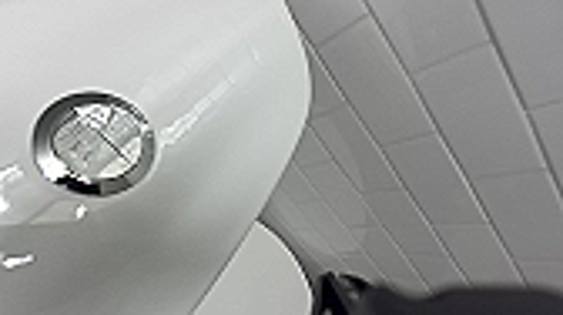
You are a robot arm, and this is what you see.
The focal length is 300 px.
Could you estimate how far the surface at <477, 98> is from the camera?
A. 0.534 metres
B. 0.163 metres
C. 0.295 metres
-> C
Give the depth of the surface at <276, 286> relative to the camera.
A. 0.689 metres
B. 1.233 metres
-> A
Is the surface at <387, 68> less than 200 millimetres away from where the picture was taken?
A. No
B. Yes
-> A
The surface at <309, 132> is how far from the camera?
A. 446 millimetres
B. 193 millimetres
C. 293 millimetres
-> A
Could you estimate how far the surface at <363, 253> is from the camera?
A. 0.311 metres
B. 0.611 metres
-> B
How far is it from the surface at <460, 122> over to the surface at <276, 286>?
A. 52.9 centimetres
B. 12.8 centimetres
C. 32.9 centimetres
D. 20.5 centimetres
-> A
